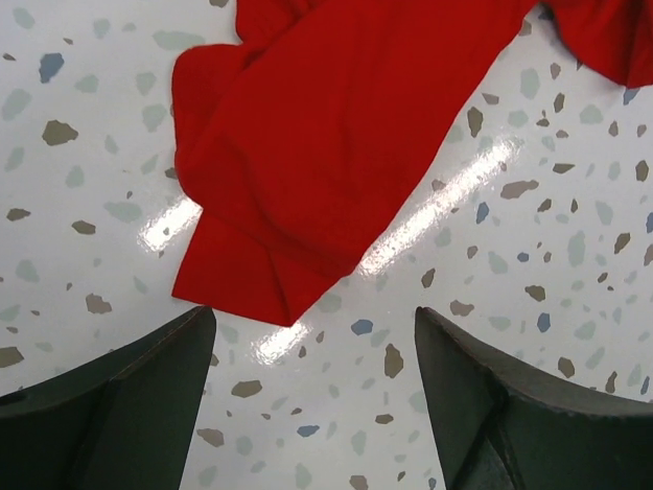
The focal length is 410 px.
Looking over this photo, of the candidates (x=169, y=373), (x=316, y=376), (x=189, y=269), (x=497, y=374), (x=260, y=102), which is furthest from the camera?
(x=316, y=376)

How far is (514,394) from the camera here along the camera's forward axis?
0.238 ft

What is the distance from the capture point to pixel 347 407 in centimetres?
30.1

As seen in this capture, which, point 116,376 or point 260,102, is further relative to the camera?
point 260,102

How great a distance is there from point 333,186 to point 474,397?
19.5 cm

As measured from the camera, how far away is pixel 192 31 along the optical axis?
0.833 feet

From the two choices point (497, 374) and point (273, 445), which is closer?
point (497, 374)

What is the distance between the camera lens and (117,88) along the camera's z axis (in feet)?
0.827

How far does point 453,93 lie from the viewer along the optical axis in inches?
10.57

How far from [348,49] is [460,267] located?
0.170 metres

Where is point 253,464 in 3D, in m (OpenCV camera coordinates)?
(-0.053, 0.160, 0.296)

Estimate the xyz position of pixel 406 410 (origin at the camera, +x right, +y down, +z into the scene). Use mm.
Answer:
(62, 126, 308)

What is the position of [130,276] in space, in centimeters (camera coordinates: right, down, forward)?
(-12.8, 2.0, 26.7)

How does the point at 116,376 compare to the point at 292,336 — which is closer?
the point at 116,376

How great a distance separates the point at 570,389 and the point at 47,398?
0.096 metres

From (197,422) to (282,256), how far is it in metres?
0.132

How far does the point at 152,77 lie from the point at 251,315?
164 mm

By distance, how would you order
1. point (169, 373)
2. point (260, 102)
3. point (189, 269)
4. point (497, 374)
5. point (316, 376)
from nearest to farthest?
point (497, 374), point (169, 373), point (260, 102), point (189, 269), point (316, 376)

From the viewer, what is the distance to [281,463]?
29.9 centimetres

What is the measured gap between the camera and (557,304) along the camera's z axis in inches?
12.40

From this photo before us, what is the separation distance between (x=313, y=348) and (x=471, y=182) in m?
0.165

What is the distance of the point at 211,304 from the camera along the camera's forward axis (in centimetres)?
27.6

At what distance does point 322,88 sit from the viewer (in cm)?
25.5
